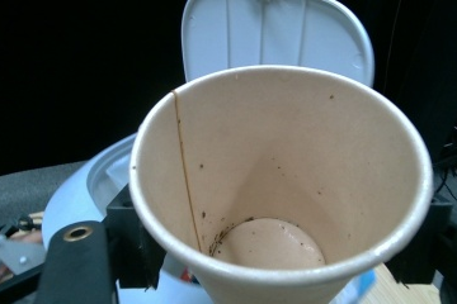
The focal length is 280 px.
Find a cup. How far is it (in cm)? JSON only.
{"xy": [281, 175], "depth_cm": 11.8}
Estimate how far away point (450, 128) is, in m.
1.309
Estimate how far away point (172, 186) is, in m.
0.085
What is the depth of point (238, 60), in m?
0.220
